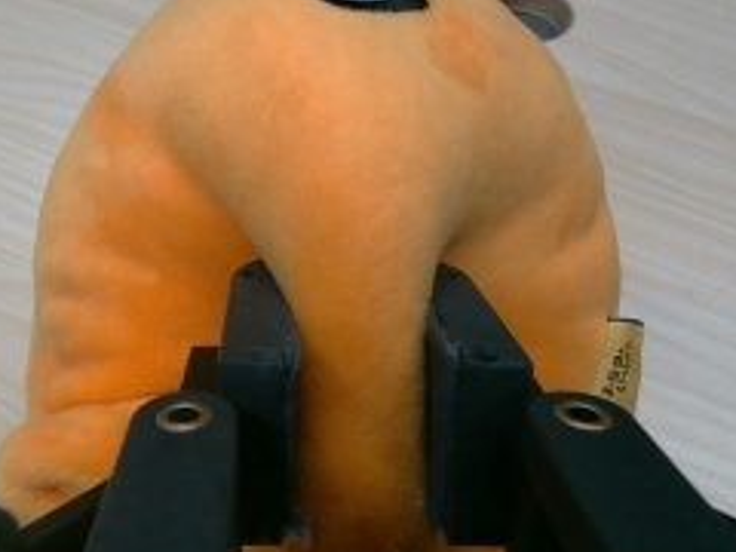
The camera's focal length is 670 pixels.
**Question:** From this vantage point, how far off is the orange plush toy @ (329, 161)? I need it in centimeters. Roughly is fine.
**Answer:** ~8 cm

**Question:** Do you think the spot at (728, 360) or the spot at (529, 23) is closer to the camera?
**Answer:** the spot at (728, 360)

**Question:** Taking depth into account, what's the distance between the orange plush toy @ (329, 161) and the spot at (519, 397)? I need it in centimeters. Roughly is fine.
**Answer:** ~3 cm

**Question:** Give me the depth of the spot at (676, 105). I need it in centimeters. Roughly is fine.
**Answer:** ~32 cm

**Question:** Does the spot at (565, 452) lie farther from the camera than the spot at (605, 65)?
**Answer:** no

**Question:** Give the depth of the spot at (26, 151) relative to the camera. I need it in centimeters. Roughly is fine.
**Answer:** ~29 cm

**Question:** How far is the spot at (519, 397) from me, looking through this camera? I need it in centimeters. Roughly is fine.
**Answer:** ~8 cm

